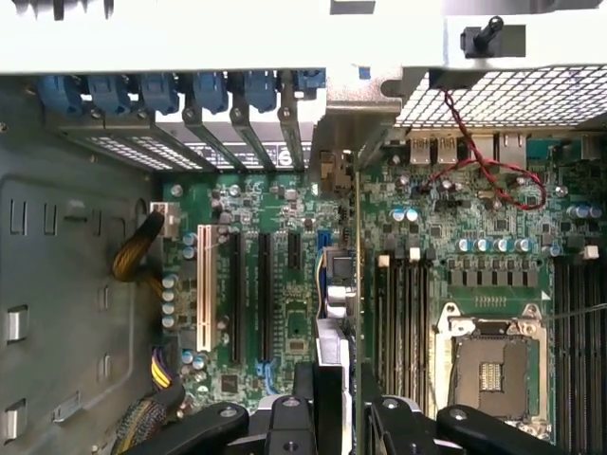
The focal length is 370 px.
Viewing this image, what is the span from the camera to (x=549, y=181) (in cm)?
25.9

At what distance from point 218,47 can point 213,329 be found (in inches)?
7.62

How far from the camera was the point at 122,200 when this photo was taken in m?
0.230

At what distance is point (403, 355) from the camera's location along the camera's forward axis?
0.846ft

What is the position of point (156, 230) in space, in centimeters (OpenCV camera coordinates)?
(-8.4, -0.1, 21.4)

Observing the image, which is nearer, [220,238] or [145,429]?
[145,429]

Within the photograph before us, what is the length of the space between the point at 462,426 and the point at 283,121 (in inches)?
4.89

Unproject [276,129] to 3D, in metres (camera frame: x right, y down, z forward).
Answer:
(-0.012, -0.047, 0.169)

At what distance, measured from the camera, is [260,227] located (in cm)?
26.7

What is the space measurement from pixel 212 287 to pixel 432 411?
175 mm

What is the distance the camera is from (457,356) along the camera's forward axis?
0.257 meters

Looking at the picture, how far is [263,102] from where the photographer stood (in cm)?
14.8

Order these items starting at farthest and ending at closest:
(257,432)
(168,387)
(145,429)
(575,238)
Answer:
(575,238), (168,387), (145,429), (257,432)

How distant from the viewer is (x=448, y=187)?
0.250 meters

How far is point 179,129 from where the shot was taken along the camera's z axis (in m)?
0.171

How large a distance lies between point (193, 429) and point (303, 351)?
0.186m

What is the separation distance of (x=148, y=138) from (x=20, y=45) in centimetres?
6.6

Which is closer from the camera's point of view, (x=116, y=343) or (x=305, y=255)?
(x=116, y=343)

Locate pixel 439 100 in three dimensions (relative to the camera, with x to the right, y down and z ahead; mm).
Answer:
(67, -65, 182)

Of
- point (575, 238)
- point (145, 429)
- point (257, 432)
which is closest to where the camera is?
point (257, 432)

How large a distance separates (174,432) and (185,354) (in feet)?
0.613

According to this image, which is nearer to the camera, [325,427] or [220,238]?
[325,427]

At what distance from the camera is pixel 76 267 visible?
18.5 cm
